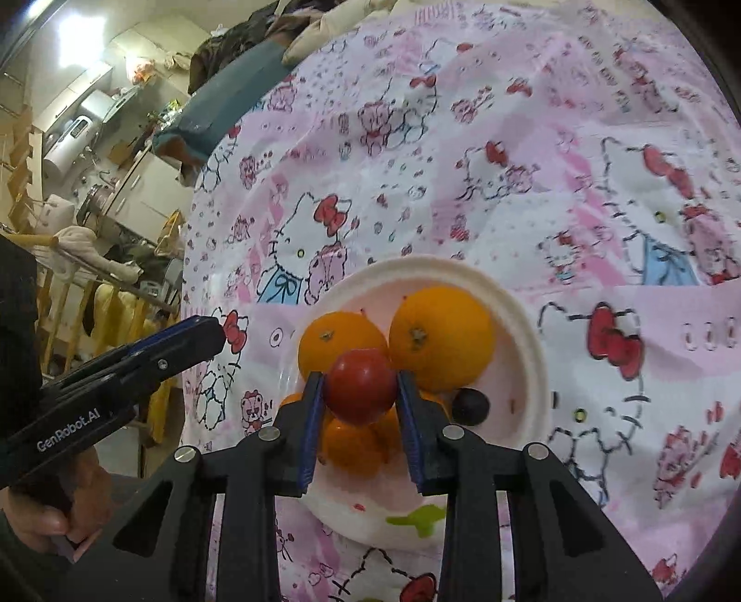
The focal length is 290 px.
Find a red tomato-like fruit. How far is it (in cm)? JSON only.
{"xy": [360, 386], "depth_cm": 10.8}
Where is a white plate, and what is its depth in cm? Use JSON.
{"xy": [518, 316], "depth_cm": 14.5}
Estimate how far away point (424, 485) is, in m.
0.06
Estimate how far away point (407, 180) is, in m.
0.24
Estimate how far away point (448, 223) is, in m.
0.21
